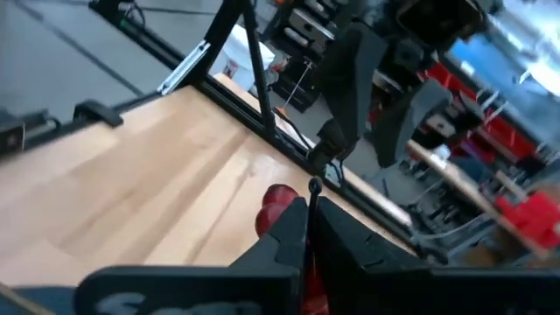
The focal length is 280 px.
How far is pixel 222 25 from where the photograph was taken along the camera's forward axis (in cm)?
59.1

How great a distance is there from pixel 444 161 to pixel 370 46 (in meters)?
2.79

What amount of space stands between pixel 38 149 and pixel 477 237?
139.73 inches

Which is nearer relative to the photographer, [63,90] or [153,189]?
[153,189]

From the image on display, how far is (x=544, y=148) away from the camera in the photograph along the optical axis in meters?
3.92

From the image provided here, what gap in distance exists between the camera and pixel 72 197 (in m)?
0.32

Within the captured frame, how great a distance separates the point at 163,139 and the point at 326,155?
377mm

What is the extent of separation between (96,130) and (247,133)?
31.9 centimetres

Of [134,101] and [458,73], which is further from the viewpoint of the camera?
[458,73]

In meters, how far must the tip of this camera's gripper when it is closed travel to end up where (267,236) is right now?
0.04

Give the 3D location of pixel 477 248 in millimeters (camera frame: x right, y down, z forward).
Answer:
(2277, 1049, 3248)

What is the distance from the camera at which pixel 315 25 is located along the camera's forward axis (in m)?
0.21

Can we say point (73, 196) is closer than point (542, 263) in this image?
Yes

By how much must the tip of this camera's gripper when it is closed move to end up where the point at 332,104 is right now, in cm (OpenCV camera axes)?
(2.7, -5.8, 9.6)

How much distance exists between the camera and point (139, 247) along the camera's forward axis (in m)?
0.32

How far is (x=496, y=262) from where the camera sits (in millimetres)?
2969

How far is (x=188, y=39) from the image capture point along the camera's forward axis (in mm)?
2964

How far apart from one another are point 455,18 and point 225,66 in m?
2.23

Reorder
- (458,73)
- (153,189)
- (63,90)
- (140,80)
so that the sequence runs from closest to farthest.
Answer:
1. (153,189)
2. (63,90)
3. (140,80)
4. (458,73)

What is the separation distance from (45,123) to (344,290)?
1.359ft

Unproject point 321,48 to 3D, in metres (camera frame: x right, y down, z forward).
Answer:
(0.032, -0.087, 0.222)

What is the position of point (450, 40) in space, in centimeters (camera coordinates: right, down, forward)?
(12.4, -8.7, 20.5)

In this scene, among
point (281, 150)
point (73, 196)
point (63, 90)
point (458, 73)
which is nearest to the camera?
point (73, 196)

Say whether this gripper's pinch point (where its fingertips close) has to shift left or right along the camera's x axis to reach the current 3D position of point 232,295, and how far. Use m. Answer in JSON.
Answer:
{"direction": "left", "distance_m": 0.017}

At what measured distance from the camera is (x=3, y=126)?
0.27m

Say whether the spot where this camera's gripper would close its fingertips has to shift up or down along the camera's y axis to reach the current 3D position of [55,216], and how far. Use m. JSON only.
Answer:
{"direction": "down", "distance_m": 0.042}

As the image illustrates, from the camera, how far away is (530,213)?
7.983ft
